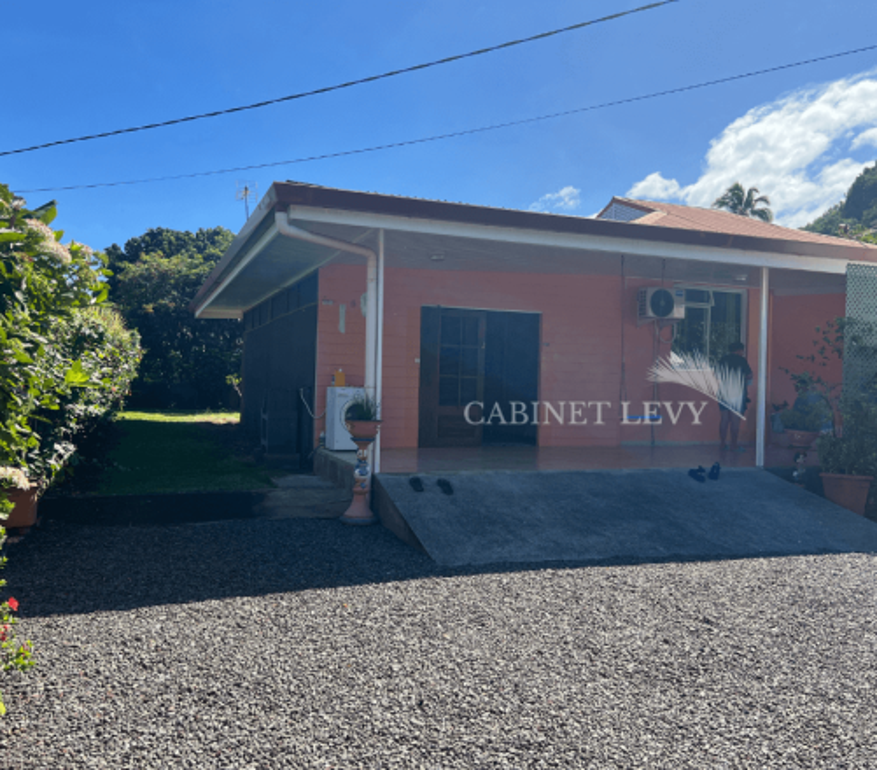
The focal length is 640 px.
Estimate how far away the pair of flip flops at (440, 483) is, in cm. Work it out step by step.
Edge pixels: (408, 482), (453, 487)
Physical span ≈ 36.9 cm
Apparent span = √((453 − 408)² + (487 − 482)²) = 45 px
Depth = focal length × physical span ÷ apparent span = 640 × 36.9 ÷ 45 = 524.8 cm
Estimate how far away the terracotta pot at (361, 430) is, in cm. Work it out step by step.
Edge pixels: (345, 422), (381, 423)
Physical span ≈ 28.7 cm
Apparent span = √((381 − 345)² + (423 − 422)²) = 36 px
Depth = focal length × physical span ÷ apparent span = 640 × 28.7 ÷ 36 = 510.2 cm
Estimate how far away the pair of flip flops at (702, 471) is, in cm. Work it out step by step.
Edge pixels: (688, 474), (720, 467)
Physical span ≈ 31.5 cm
Apparent span = √((720 − 688)² + (474 − 467)²) = 33 px
Depth = focal length × physical span ÷ apparent span = 640 × 31.5 ÷ 33 = 610.9 cm
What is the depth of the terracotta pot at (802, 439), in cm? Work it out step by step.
Edge pixels: (785, 432), (819, 434)
Physical span ≈ 35.5 cm
Apparent span = √((819 − 785)² + (434 − 432)²) = 34 px
Depth = focal length × physical span ÷ apparent span = 640 × 35.5 ÷ 34 = 668.2 cm
